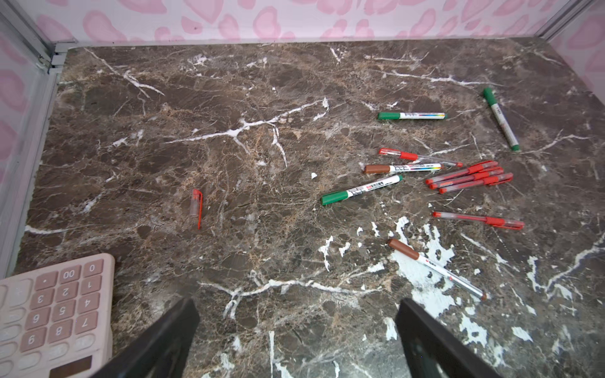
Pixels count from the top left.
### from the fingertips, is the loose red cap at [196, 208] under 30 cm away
yes

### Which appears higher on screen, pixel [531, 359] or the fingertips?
the fingertips

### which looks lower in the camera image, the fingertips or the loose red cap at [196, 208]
the fingertips

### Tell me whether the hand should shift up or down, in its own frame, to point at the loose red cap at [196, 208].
down

